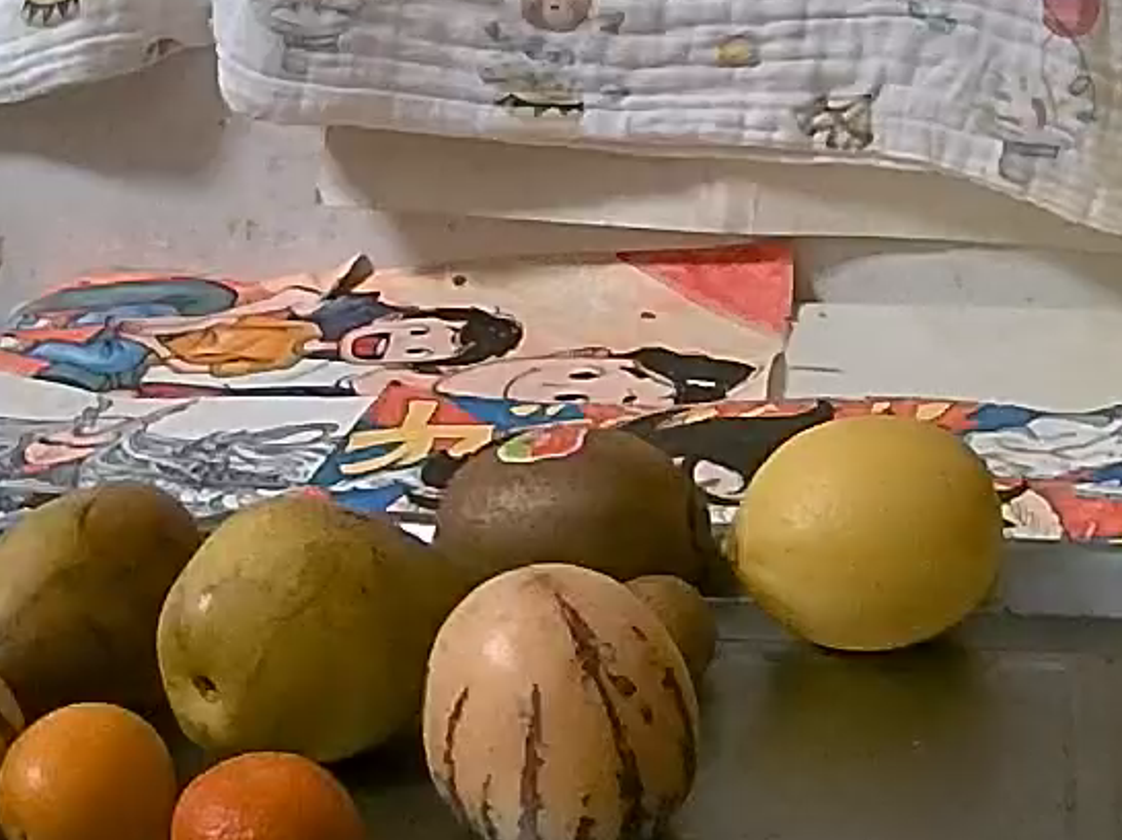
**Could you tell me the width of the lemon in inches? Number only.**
2.5

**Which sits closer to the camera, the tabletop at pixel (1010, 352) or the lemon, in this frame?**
lemon

